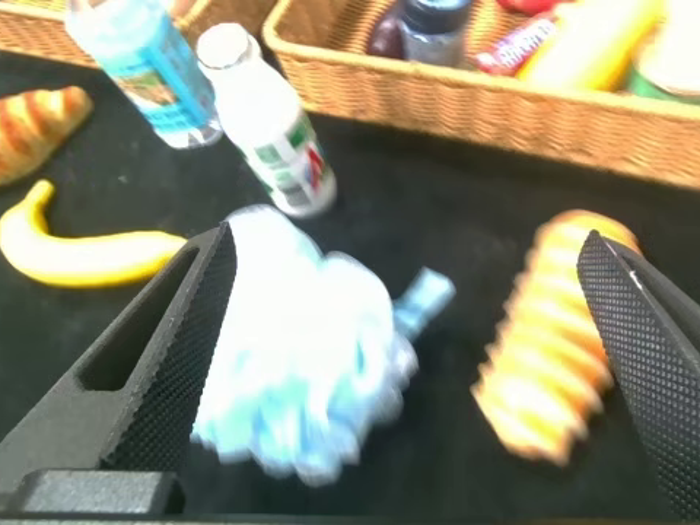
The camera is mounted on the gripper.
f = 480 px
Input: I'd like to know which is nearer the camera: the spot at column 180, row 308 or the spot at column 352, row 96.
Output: the spot at column 180, row 308
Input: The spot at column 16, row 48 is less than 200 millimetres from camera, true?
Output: nope
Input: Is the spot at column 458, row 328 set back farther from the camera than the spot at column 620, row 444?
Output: yep
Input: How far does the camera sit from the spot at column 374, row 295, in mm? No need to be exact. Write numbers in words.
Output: two hundred fifty-four millimetres
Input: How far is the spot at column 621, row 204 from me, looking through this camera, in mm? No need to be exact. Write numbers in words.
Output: three hundred twelve millimetres
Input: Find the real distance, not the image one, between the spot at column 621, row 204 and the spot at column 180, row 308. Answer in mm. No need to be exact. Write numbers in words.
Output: three hundred eight millimetres
